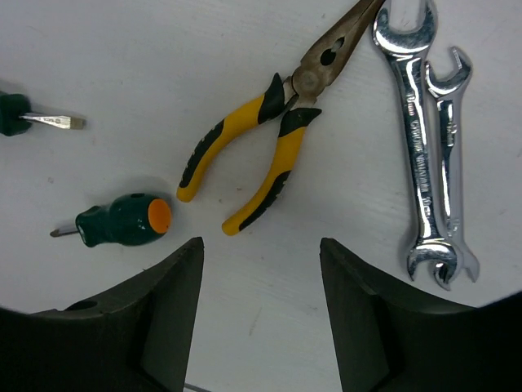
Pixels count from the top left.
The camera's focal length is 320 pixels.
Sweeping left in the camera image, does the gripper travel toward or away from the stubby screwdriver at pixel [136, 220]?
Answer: toward
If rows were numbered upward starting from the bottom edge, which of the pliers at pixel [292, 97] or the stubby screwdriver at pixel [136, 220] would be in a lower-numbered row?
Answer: the stubby screwdriver
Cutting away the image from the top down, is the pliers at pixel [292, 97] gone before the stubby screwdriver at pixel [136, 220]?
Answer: yes
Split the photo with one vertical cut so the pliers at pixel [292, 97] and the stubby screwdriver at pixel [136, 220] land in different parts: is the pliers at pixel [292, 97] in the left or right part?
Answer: right
